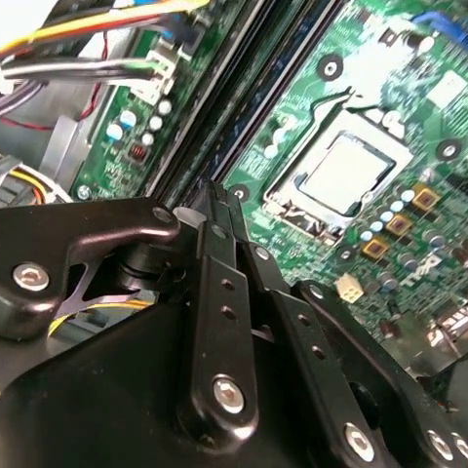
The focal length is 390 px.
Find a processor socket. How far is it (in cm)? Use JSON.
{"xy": [347, 158], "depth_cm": 19.0}
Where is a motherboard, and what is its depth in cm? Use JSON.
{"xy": [365, 180], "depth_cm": 19.5}
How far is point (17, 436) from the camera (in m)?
0.051
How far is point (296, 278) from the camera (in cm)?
23.8
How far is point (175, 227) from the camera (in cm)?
11.7
